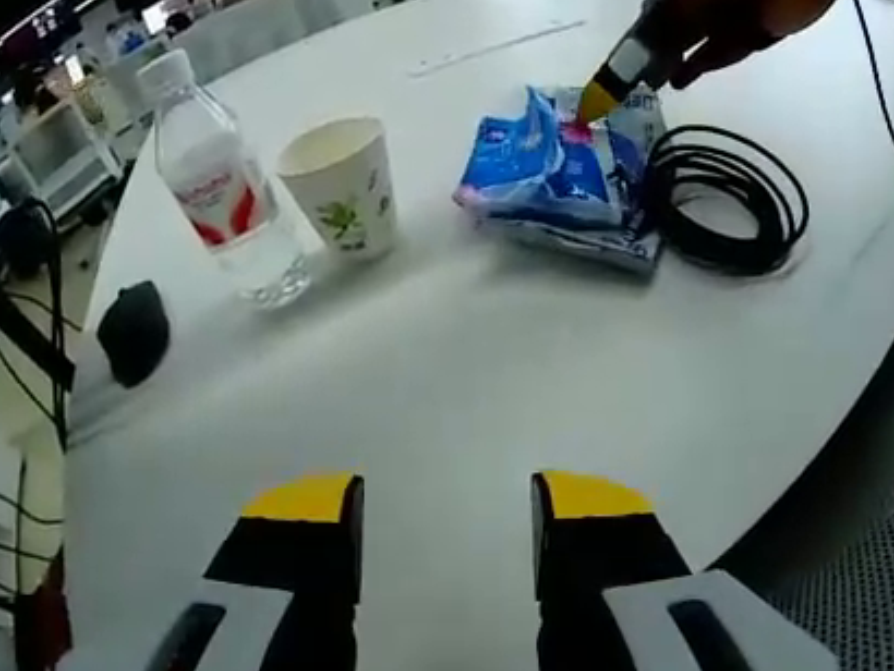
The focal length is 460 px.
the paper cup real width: 6.0 centimetres
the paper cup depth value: 25.0 centimetres
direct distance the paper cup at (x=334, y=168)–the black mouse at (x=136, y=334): 19.4 centimetres
